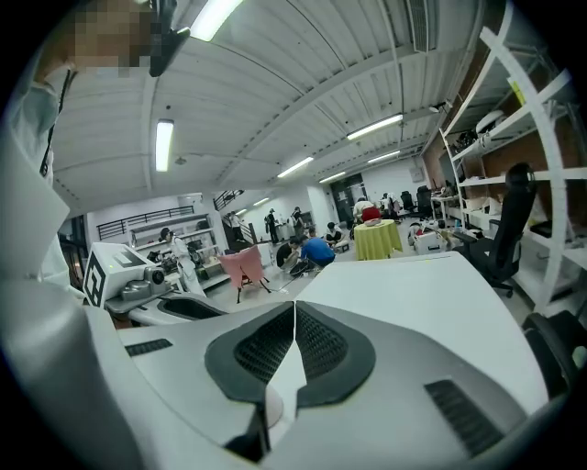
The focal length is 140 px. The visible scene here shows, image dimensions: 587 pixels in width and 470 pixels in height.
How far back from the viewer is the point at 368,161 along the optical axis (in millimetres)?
4442

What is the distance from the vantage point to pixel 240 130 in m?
2.168

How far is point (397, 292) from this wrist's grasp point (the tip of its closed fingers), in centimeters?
42.6

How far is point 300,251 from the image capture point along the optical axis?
314.4cm

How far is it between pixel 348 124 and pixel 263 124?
2024 millimetres

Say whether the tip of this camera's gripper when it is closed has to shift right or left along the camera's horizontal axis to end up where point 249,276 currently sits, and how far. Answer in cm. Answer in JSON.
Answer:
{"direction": "left", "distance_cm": 73.8}

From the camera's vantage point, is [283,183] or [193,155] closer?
[193,155]

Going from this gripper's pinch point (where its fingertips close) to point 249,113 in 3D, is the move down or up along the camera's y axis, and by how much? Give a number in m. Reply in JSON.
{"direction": "up", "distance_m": 2.056}

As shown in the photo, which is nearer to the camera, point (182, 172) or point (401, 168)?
point (182, 172)

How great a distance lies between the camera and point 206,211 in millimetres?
3624

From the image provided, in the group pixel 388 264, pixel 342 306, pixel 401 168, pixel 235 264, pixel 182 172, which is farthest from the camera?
pixel 401 168

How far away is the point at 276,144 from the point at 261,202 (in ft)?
7.301

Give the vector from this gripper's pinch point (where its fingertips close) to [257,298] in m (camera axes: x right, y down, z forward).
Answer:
(-0.645, 1.079, 2.137)

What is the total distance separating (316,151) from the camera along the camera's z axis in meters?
3.984

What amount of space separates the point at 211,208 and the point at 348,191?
463.3cm

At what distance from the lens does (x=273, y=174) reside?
15.573 feet

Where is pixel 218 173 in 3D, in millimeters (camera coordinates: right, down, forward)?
(-2197, -1769, 3528)

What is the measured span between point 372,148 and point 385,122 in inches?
98.18

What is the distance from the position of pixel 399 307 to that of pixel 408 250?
9.238 feet

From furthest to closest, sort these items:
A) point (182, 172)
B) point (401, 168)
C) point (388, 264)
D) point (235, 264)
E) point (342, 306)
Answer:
point (401, 168) → point (182, 172) → point (235, 264) → point (388, 264) → point (342, 306)

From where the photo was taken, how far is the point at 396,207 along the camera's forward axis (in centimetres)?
452.2

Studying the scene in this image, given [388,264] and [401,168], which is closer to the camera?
[388,264]

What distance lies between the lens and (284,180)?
15.294 ft

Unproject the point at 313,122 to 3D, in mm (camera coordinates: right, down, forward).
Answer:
(397, -2382, 2474)

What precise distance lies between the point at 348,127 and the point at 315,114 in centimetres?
118.5

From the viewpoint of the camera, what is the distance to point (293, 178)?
15.037ft

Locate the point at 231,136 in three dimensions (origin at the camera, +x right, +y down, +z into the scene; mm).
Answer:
(-1231, -1911, 2238)
